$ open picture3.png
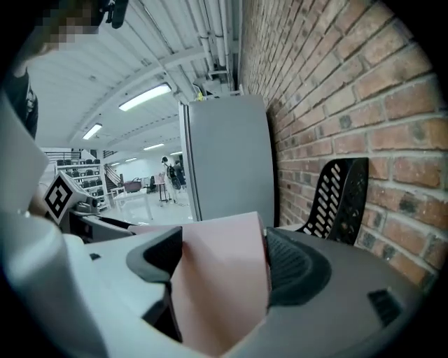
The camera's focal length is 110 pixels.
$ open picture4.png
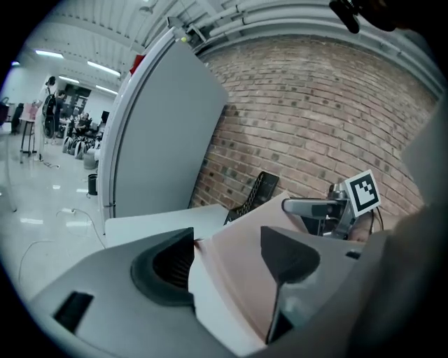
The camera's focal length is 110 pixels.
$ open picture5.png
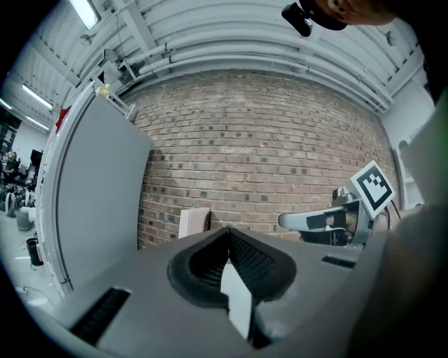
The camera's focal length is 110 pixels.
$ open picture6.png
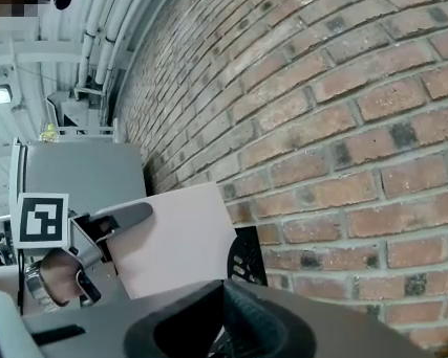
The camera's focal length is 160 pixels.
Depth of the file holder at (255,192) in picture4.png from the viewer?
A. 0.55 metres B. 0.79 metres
A
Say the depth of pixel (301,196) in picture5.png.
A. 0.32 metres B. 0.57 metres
B
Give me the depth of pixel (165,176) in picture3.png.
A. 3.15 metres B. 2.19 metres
A
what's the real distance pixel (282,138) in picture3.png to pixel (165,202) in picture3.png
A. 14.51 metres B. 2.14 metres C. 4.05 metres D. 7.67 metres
C
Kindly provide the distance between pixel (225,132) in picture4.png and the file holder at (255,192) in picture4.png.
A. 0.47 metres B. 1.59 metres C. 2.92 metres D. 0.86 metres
A
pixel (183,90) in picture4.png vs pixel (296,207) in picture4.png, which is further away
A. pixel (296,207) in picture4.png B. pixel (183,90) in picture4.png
B
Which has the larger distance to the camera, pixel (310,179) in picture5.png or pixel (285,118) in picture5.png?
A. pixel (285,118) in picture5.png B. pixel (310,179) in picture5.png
A
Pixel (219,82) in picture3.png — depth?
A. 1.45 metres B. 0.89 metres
A
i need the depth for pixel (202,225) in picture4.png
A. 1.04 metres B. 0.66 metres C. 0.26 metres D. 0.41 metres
D
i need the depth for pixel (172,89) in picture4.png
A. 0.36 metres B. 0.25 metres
A
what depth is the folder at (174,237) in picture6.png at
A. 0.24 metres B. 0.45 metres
A
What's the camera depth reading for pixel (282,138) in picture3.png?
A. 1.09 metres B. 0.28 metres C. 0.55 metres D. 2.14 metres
C
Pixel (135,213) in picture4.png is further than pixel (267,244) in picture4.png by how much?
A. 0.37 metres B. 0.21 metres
A
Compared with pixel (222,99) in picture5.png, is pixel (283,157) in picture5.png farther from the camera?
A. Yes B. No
B
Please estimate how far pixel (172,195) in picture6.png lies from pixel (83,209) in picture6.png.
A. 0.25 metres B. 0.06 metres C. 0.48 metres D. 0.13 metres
C
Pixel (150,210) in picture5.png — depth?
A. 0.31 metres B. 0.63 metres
B
